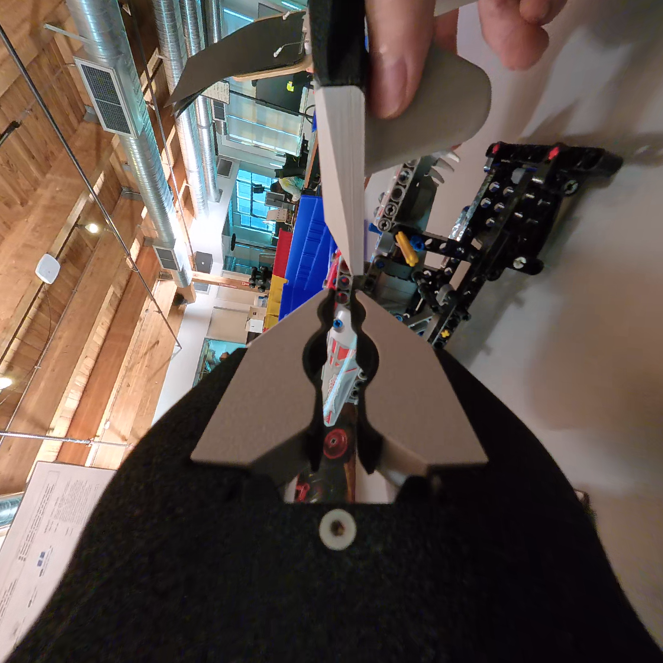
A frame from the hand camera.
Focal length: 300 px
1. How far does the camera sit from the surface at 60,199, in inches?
The camera sees the surface at 60,199 at a depth of 132.0 in.
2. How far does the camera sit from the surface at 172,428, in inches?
The camera sees the surface at 172,428 at a depth of 2.9 in.
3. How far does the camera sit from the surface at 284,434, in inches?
The camera sees the surface at 284,434 at a depth of 2.8 in.
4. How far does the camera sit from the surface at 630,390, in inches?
The camera sees the surface at 630,390 at a depth of 3.9 in.
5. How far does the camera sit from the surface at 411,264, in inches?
The camera sees the surface at 411,264 at a depth of 5.2 in.
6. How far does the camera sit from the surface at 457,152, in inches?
The camera sees the surface at 457,152 at a depth of 8.9 in.
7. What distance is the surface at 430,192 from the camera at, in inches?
The z-distance from the camera to the surface at 430,192 is 5.6 in.
